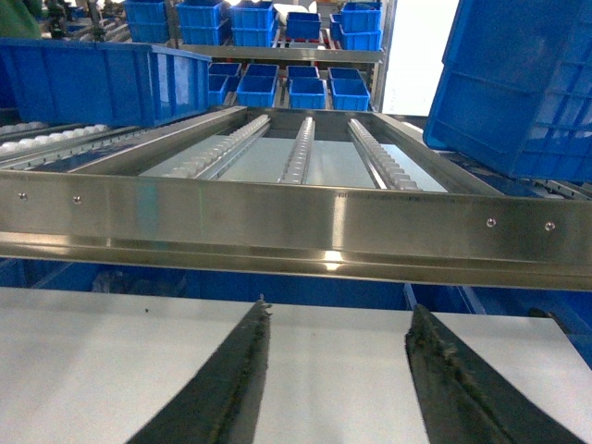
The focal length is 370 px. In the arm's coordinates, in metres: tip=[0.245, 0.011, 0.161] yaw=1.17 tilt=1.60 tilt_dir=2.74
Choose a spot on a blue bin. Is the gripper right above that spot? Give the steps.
Blue bin: at (527, 83)
Where the gripper would land: below the image
Error right in the image ≈ 0.235 m
Error up in the image ≈ 0.365 m
Image right, in the arm's axes = (cos(yaw), sin(yaw)) = (cos(1.17), sin(1.17)) = (0.390, 0.921)
Image up, in the arm's axes = (-sin(yaw), cos(yaw)) = (-0.921, 0.390)
Move = error right * image right + error up * image up = 0.235 * (0.390, 0.921) + 0.365 * (-0.921, 0.390) = (-0.245, 0.359) m
New position = tip + move = (0.245, 0.011) + (-0.245, 0.359) = (0.000, 0.370) m
Distance to move = sqrt((-0.245)^2 + 0.359^2) = 0.435 m
Lined up (within 0.02 m)? 0.435 >= 0.02, so no
